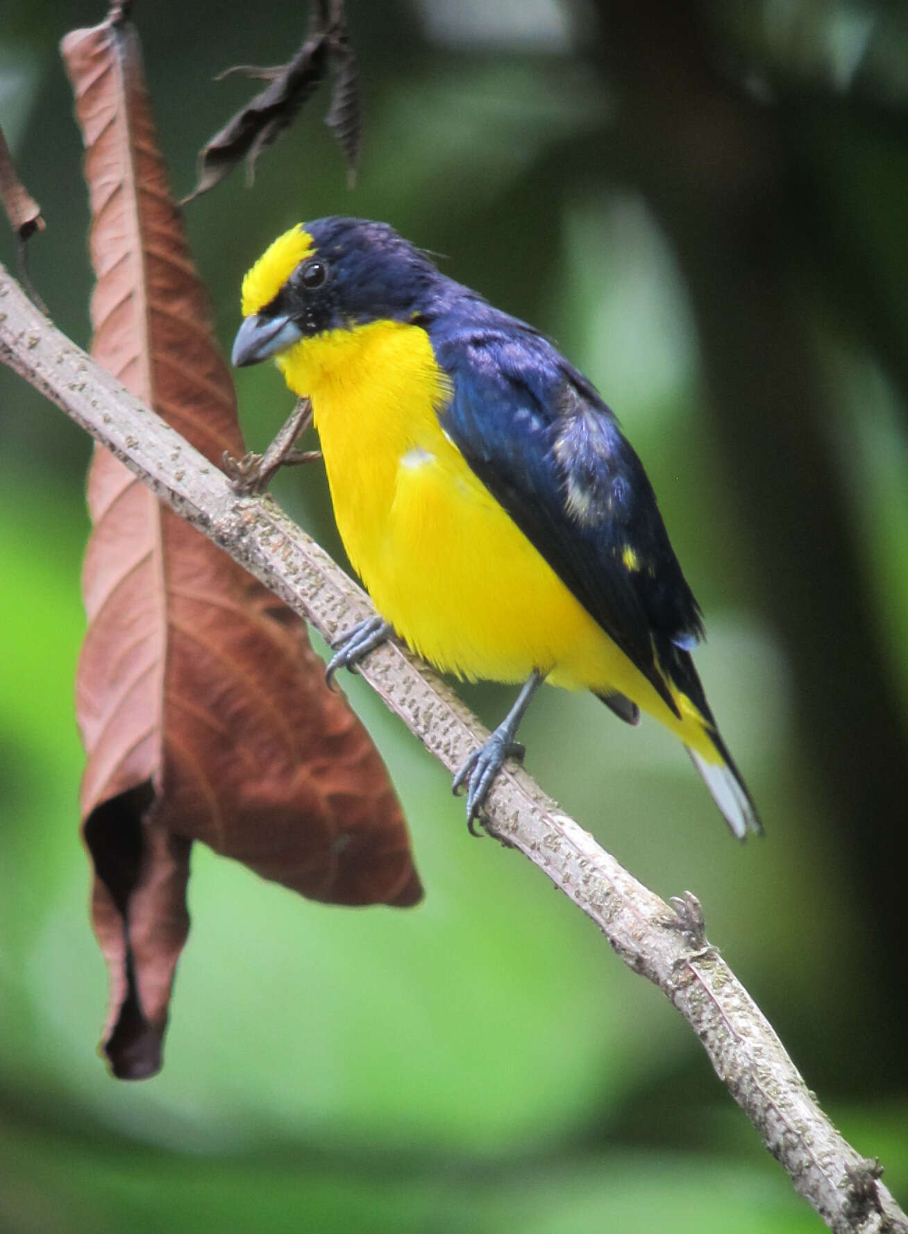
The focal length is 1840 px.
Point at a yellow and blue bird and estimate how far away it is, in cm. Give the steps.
Location: (480, 494)
Endpoints: (287, 232), (741, 834)
Size in pixels = √((741 - 287)² + (834 - 232)²) = 754 px
Actual size ≈ 10.2 cm
Depth = focal length · actual size / size in pixels = 1840 · 10.2 / 754 = 24.9 cm
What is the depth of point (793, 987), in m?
0.31
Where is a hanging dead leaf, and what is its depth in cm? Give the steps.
Location: (188, 623)
Endpoints: (106, 23), (158, 1067)
Size in pixels = √((158 - 106)² + (1067 - 23)²) = 1045 px
Actual size ≈ 13.5 cm
Depth = focal length · actual size / size in pixels = 1840 · 13.5 / 1045 = 23.8 cm
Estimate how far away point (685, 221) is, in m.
0.30
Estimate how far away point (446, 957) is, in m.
0.33
